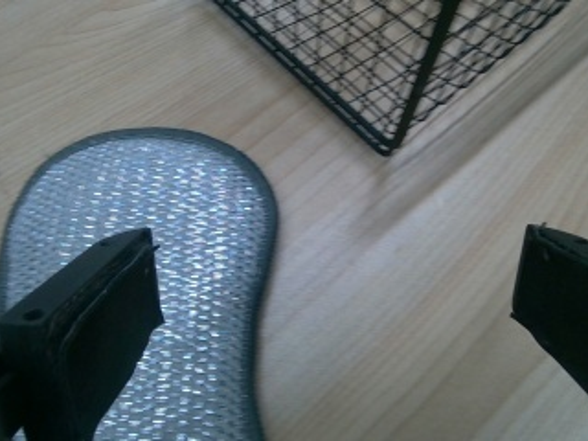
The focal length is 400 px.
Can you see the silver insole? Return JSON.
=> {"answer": true}
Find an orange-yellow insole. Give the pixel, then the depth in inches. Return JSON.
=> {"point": null, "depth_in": null}
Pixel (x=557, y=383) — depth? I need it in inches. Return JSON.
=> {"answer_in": 5.2}
